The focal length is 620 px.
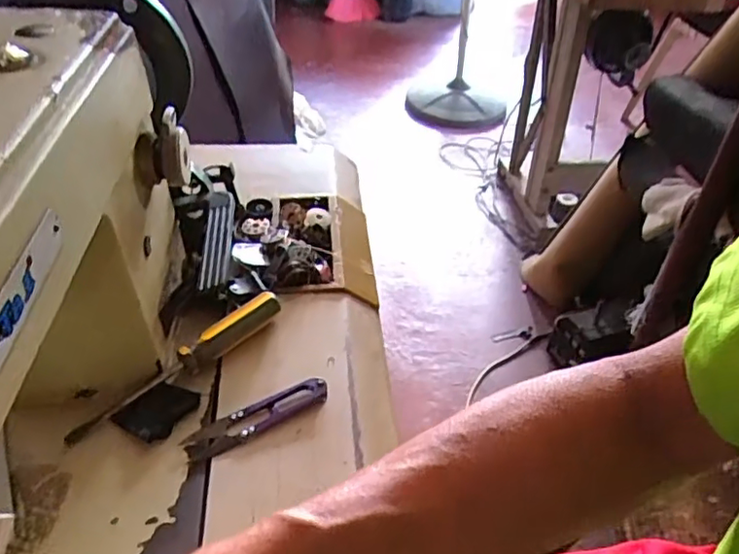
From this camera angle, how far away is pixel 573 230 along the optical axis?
4.676ft

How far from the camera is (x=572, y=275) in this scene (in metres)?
1.567

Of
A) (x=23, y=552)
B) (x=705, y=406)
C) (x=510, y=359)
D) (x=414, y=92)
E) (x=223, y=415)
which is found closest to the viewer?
(x=705, y=406)

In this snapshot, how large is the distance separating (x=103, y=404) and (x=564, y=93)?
1.597m

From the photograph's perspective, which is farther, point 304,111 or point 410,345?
point 304,111

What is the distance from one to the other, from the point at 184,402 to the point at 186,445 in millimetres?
33

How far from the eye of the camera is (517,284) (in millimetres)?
1750

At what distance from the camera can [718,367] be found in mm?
258

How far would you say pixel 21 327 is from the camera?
247 millimetres

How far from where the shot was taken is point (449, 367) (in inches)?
58.55

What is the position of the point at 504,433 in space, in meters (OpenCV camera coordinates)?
(0.061, 0.071, 0.278)

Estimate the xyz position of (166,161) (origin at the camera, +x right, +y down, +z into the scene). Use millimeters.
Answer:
(-139, -79, 429)

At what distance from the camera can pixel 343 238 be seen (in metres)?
0.581

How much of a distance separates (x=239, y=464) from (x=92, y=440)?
0.098 metres

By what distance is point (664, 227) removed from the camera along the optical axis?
0.993m

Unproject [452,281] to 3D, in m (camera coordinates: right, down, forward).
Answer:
(0.241, 0.013, 1.779)

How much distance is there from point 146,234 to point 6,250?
0.196m

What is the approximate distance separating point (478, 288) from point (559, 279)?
0.814ft

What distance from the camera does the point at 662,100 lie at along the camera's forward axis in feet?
3.628

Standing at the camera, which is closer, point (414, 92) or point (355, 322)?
point (355, 322)

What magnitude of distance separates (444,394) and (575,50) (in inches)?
37.93

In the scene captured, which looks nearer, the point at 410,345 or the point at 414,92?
the point at 410,345

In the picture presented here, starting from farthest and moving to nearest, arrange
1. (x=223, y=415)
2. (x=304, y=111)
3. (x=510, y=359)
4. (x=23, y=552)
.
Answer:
(x=304, y=111)
(x=510, y=359)
(x=223, y=415)
(x=23, y=552)
